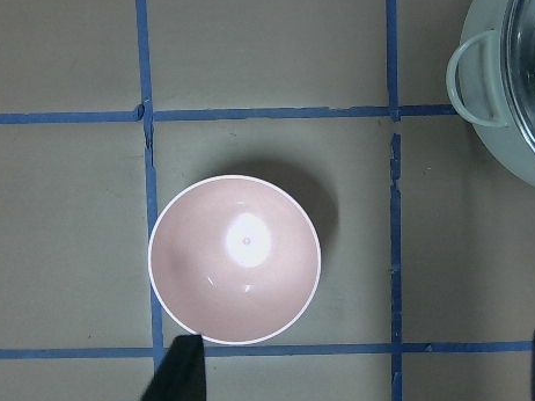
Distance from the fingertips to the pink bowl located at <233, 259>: 0.382 m.
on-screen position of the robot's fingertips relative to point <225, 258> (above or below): Below.
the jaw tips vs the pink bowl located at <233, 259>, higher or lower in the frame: Lower.
